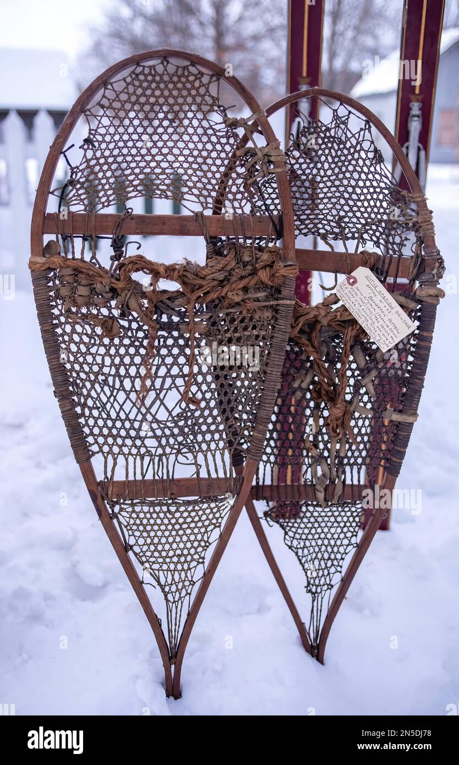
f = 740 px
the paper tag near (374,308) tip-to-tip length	11.6 cm
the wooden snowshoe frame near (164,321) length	91.1 cm
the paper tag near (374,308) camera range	104.7 cm
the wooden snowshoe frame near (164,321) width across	34.9 cm
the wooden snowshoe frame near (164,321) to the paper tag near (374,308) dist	29.7 cm
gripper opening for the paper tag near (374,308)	5.9 cm
